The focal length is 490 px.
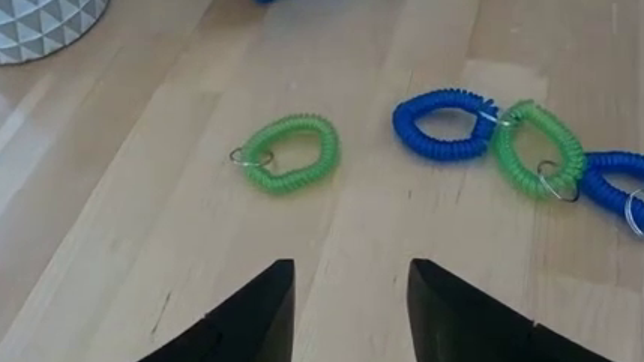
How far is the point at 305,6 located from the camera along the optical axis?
1.156 feet

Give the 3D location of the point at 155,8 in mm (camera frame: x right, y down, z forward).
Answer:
(-128, -132, 371)

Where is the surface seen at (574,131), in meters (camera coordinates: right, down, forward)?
(0.135, -0.026, 0.267)

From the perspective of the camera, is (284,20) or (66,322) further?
(284,20)

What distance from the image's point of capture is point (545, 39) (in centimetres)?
30.9

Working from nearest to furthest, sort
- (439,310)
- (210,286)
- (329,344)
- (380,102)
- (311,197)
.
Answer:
1. (439,310)
2. (329,344)
3. (210,286)
4. (311,197)
5. (380,102)

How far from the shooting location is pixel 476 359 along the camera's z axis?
0.073 metres

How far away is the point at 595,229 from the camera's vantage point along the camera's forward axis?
23.4 centimetres

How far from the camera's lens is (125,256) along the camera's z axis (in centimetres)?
24.9

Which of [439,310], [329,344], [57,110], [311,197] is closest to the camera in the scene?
[439,310]

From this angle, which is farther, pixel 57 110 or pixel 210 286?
pixel 57 110

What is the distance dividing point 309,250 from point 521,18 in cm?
20.9

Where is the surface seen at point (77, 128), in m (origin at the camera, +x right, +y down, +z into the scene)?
(-0.158, -0.034, 0.307)

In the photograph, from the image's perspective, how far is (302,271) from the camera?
236 mm

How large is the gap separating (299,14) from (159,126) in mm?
129

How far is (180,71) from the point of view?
0.326 m

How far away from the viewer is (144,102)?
1.027 feet

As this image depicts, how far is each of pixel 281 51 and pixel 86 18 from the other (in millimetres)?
154

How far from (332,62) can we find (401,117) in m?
0.070

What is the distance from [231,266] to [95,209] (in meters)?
0.092

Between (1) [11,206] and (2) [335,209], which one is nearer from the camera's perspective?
(2) [335,209]

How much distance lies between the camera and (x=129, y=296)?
236 millimetres

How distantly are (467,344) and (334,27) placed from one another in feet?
0.953
